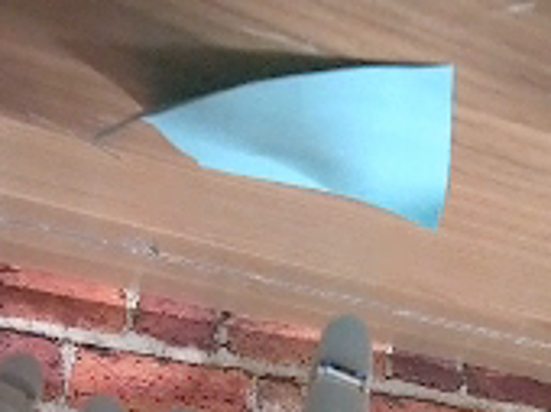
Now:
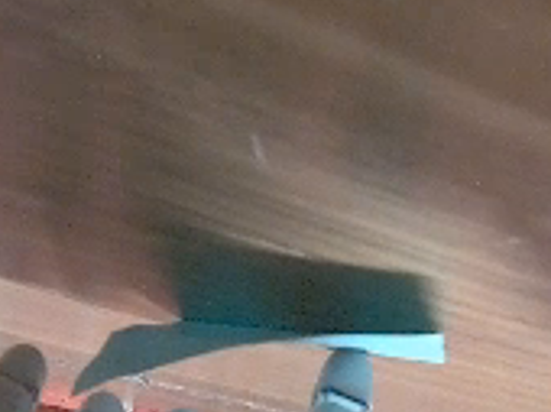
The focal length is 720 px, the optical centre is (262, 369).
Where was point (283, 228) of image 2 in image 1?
[293, 13]
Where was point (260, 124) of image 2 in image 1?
out of view
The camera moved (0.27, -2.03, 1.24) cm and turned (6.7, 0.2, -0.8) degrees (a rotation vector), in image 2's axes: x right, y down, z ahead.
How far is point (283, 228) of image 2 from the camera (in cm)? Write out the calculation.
Same point in image 1: (293, 13)
Lens distortion: small, but non-square pixels can throw off triangulation
Depth by eye ≈ 11.6 cm
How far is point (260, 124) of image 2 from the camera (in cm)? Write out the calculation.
Same point in image 1: out of view, so can't triangulate
Depth by eye ≈ 8.3 cm
